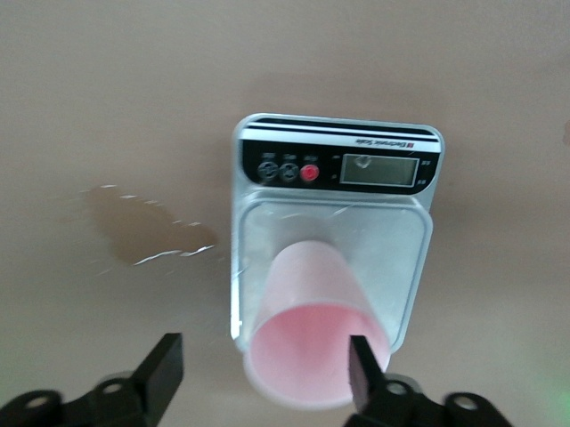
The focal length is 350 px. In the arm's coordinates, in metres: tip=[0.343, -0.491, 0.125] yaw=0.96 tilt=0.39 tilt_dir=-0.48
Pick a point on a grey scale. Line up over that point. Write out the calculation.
Grey scale: pixel (268, 231)
Where the gripper would land: (266, 308)
Offset right in the picture ≈ 0.002 m
Offset up in the picture ≈ 0.004 m
Picture right, in the arm's axes = (cos(yaw), sin(yaw)) = (cos(0.96), sin(0.96)) = (0.574, 0.819)
Picture up, in the arm's axes = (-sin(yaw), cos(yaw)) = (-0.819, 0.574)
Move = offset right × picture right + offset up × picture up = 0.002 × (0.574, 0.819) + 0.004 × (-0.819, 0.574) = (-0.002, 0.004) m
Goal = tip + move = (0.343, -0.491) + (-0.002, 0.004) = (0.341, -0.487) m
Distance to move = √((-0.002)² + 0.004²) = 0.004 m
Lined up before moving (within 0.02 m)? 0.004 < 0.02, so yes
